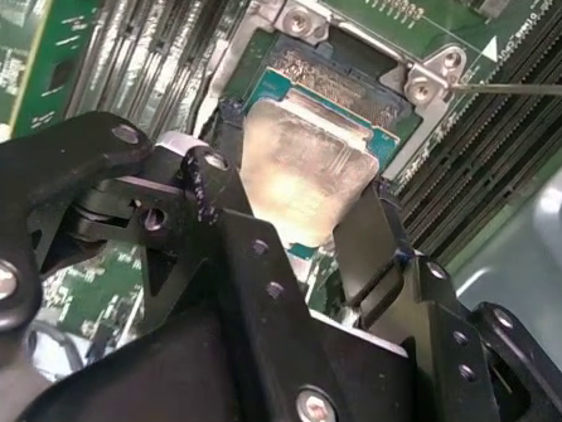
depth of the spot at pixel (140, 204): 4.1 inches
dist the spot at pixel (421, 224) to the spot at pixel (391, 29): 3.1 inches
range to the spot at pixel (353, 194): 6.0 inches
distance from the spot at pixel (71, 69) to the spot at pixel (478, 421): 5.5 inches
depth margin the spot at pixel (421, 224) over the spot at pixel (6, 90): 1.4 inches
